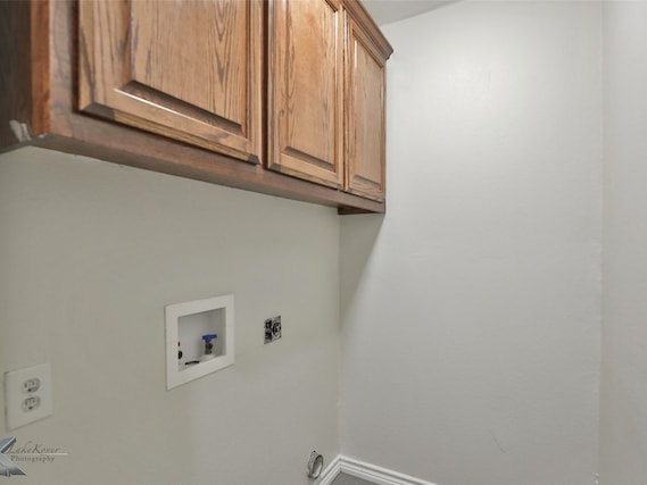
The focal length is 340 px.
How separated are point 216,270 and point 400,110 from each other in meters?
1.23

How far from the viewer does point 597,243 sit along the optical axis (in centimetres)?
135

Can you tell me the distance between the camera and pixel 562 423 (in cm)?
141

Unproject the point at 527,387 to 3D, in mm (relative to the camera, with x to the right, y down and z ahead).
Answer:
(915, 653, 1476)

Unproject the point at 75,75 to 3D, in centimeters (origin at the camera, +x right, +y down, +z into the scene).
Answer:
(-39, -26, 54)

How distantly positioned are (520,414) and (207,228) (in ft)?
5.11

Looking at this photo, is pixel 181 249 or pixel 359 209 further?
pixel 359 209

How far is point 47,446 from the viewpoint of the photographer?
75cm

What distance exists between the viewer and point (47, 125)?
1.71 ft

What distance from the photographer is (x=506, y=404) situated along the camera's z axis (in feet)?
4.99

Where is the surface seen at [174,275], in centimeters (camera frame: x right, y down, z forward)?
(-44, 10, 103)

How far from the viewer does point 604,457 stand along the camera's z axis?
1.27 metres

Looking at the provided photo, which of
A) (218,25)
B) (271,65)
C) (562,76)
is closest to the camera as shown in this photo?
(218,25)

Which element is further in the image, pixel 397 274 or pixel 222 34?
pixel 397 274

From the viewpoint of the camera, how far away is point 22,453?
0.72 metres

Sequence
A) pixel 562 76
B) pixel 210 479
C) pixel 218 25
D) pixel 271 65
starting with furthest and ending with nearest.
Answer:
pixel 562 76, pixel 210 479, pixel 271 65, pixel 218 25

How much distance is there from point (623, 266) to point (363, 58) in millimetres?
1273

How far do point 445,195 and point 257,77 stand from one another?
3.63 feet

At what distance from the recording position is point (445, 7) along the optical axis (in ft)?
5.37

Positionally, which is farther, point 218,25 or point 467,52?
point 467,52

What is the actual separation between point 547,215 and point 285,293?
3.95 feet

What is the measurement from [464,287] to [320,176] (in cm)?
94

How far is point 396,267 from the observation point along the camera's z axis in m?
1.77
